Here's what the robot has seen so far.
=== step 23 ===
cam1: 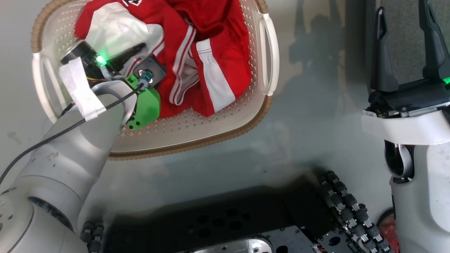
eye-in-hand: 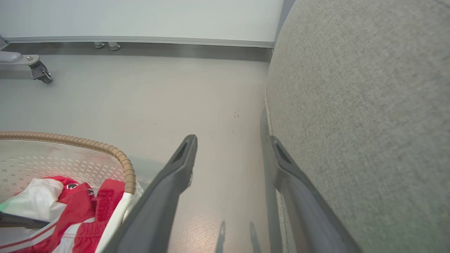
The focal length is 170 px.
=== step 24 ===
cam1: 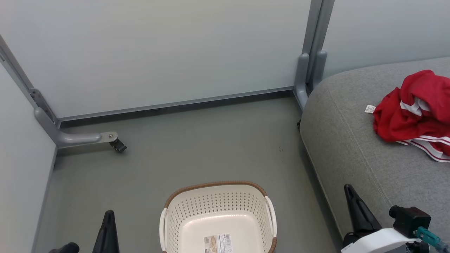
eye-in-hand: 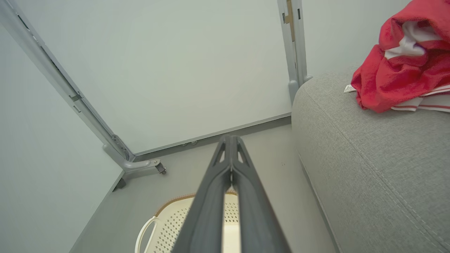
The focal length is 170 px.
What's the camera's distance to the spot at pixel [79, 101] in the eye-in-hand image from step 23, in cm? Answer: 47.3
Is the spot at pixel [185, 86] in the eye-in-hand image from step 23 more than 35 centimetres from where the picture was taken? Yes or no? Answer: yes
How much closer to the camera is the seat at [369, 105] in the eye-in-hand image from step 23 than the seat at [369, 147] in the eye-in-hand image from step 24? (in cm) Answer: 15.2
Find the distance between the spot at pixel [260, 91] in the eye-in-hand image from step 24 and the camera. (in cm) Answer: 79.0
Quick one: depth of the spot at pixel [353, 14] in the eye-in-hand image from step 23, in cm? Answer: 12.9
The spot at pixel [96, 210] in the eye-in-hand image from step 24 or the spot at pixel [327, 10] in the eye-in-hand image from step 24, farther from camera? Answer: spot at pixel [96, 210] in the eye-in-hand image from step 24
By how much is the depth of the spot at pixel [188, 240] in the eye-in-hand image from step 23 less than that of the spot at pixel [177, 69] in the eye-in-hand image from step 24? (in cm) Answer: 46.0
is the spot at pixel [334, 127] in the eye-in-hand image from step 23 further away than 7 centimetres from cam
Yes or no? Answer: yes
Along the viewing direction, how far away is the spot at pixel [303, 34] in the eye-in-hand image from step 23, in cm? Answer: 18.8
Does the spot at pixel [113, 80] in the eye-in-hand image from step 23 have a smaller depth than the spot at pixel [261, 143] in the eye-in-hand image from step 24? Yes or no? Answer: yes
